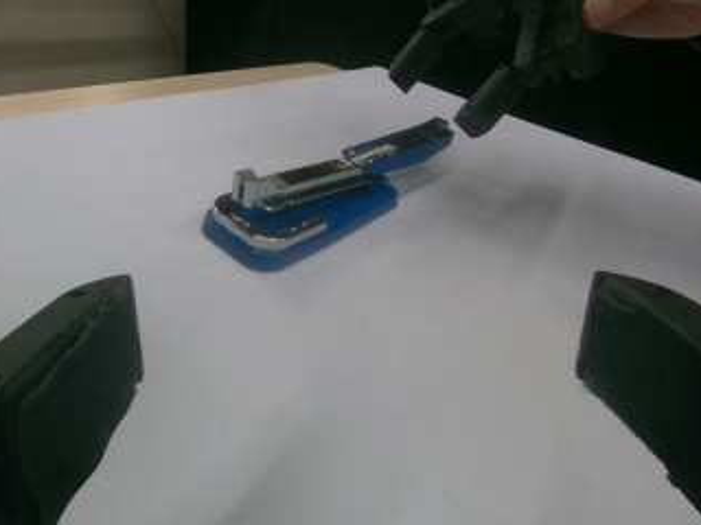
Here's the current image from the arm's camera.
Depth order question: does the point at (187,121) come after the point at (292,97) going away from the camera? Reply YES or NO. NO
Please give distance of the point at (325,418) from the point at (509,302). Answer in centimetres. 13.7 centimetres
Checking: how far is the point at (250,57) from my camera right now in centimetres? 137.4 centimetres
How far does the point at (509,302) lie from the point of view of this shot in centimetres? 27.1 centimetres
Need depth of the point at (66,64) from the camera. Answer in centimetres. 138.1 centimetres
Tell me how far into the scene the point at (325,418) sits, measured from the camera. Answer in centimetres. 18.1 centimetres
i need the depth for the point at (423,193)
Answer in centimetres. 36.0 centimetres
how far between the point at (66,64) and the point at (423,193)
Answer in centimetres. 148.4 centimetres
